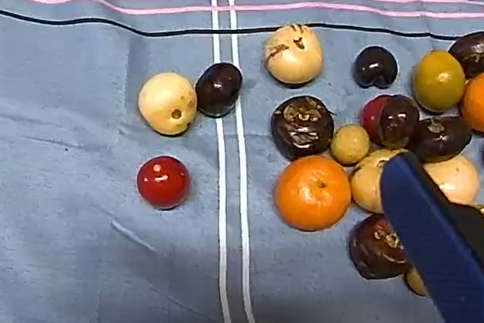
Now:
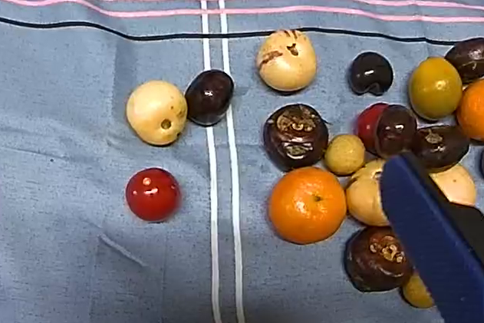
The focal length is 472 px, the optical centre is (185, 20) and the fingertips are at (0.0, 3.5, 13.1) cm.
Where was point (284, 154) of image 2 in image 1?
[291, 143]
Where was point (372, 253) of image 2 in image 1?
[376, 240]
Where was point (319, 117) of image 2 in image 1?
[325, 108]
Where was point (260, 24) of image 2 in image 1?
[268, 20]
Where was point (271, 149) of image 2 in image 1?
[278, 139]
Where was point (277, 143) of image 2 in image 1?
[284, 132]
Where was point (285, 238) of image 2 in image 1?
[291, 224]
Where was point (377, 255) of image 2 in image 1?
[381, 241]
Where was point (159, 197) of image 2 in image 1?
[169, 184]
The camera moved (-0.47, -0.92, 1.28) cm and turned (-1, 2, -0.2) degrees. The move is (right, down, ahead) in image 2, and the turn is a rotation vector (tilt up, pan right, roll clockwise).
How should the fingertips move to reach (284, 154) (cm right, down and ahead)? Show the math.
Same point in image 1: (291, 143)
Lens distortion: too large to triangulate
Depth by eye ≈ 26.8 cm
Right of the camera ≈ 5.9 cm
Down from the camera ≈ 8.0 cm
From the fingertips = (right, down, depth) - fingertips = (5.9, 8.0, 26.8) - (0.0, 3.5, 13.1) = (5.9, 4.5, 13.7) cm
Between the fingers? no
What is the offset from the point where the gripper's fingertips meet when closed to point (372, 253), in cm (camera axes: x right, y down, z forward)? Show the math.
Same point in image 1: (376, 240)
Lens distortion: too large to triangulate
Depth by eye ≈ 22.7 cm
Right of the camera ≈ 10.5 cm
Down from the camera ≈ 13.1 cm
From the fingertips = (right, down, depth) - fingertips = (10.5, 13.1, 22.7) - (0.0, 3.5, 13.1) = (10.5, 9.6, 9.6) cm
Between the fingers? no
